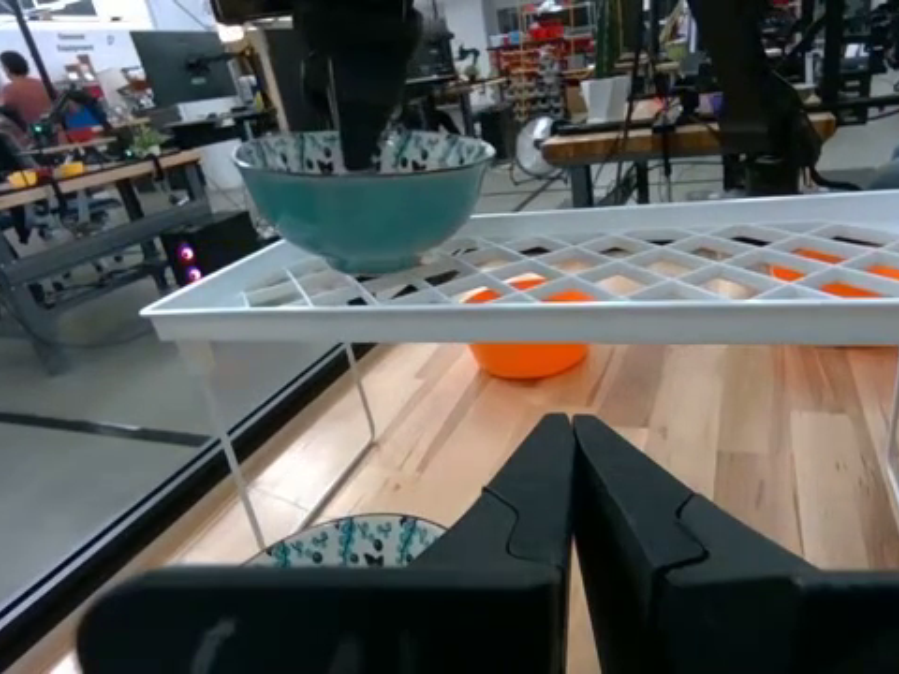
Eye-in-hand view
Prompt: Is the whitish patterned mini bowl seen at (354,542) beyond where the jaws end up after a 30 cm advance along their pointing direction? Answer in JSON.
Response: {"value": false}

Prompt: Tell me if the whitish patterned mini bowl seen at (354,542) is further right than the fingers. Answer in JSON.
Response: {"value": false}

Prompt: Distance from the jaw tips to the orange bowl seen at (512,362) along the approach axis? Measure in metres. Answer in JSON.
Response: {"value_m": 0.329}

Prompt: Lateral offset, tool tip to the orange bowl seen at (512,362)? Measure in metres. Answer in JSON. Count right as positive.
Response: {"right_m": -0.020}

